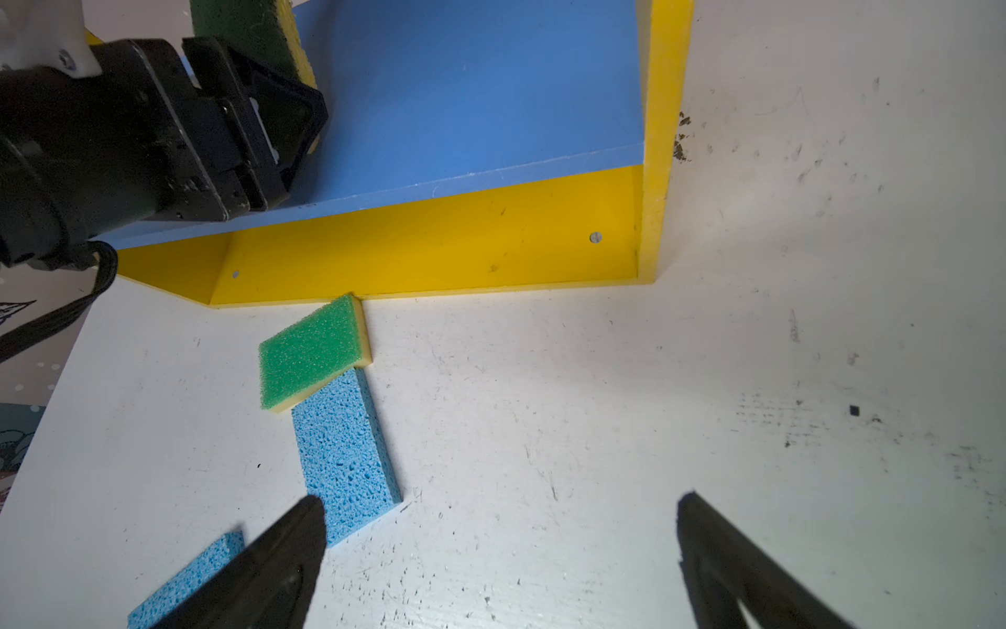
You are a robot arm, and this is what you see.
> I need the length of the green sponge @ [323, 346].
around 11.9 cm
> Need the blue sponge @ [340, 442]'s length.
around 11.7 cm
